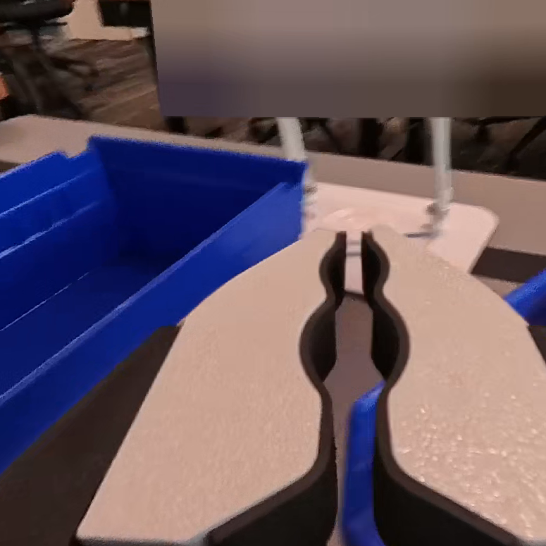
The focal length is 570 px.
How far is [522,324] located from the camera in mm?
90

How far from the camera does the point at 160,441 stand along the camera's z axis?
0.256 ft

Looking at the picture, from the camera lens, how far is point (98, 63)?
15.796ft

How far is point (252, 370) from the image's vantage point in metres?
0.088

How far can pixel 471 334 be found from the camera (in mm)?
90

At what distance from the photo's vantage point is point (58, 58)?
13.881 ft

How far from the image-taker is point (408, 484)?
2.68 inches

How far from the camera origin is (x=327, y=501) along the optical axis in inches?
2.96
